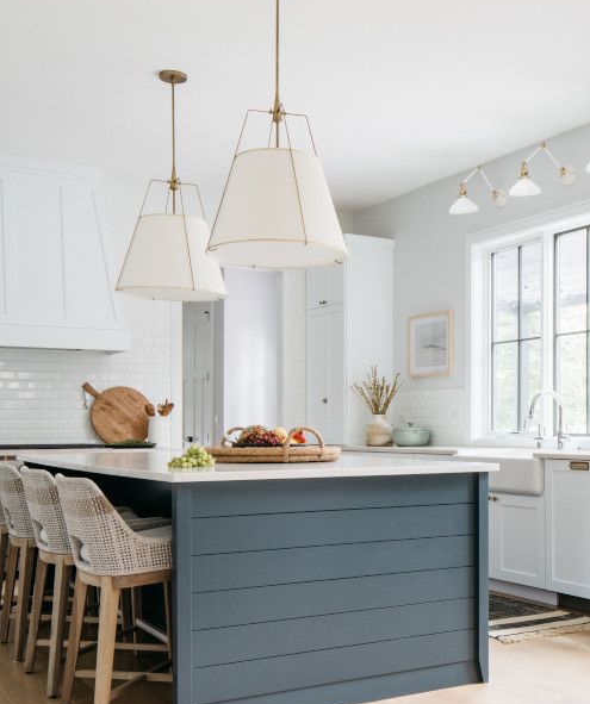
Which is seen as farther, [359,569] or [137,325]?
[137,325]

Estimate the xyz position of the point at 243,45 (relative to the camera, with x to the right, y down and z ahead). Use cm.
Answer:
(-27, -159, 478)

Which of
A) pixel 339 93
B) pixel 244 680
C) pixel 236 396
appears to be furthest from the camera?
pixel 236 396

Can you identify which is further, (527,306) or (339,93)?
(527,306)

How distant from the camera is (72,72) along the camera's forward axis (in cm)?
515

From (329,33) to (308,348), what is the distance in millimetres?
4003

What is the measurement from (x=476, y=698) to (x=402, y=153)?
13.6ft

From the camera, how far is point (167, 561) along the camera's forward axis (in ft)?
10.8

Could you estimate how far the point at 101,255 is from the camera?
281 inches

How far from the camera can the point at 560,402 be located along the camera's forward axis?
617 cm

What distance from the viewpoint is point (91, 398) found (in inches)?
293

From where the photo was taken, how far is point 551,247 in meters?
6.46

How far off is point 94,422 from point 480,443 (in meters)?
2.99

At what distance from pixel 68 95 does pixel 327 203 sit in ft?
8.54

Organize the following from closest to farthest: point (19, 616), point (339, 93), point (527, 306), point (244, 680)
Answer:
point (244, 680), point (19, 616), point (339, 93), point (527, 306)

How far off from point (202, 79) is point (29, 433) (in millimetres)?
3250

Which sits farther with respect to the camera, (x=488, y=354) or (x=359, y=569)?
(x=488, y=354)

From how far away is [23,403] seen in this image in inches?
282

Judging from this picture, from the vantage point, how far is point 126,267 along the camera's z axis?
463cm

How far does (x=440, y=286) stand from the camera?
291 inches

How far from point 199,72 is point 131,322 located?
116 inches

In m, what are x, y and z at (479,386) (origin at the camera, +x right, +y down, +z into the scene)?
(1.40, 0.26, 7.05)

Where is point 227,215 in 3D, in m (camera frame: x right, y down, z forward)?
(-0.26, -0.52, 3.54)
